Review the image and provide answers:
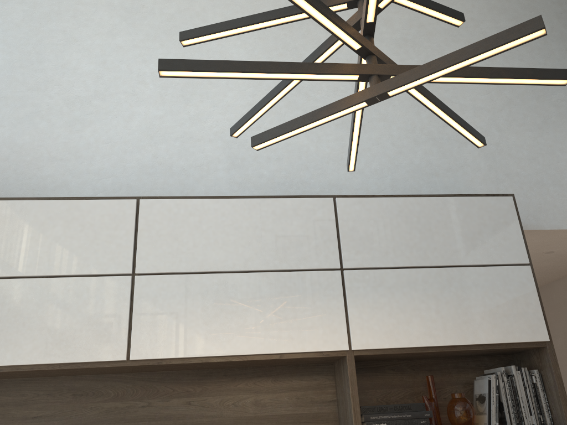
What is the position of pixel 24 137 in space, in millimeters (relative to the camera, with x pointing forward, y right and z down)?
(2896, -1530, -442)

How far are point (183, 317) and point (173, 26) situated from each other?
2.08 metres

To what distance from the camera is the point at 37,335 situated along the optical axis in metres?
2.15

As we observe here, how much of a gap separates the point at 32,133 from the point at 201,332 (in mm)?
1658

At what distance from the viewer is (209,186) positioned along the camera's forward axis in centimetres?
290

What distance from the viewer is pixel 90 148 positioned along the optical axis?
291 centimetres

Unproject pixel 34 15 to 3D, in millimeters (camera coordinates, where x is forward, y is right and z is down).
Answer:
(3250, -1647, -1307)

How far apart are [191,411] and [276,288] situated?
2.43 ft

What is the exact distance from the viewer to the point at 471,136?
4.29ft

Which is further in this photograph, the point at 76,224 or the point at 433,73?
the point at 76,224

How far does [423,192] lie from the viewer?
9.95ft

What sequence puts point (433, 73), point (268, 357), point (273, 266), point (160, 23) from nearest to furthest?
point (433, 73) < point (268, 357) < point (273, 266) < point (160, 23)

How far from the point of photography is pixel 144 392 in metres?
2.41

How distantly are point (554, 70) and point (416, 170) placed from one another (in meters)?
2.09

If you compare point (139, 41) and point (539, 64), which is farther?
point (539, 64)

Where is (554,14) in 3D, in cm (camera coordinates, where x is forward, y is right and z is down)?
(377, 208, -152)

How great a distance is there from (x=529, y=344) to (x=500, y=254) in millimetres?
459

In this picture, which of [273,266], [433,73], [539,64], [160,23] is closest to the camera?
[433,73]

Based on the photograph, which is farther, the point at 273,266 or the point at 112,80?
the point at 112,80

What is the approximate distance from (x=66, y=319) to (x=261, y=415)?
1039 millimetres

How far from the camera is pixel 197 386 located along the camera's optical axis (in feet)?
8.04

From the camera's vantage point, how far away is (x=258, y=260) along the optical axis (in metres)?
2.39

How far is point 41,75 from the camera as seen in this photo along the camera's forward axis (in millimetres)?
3074
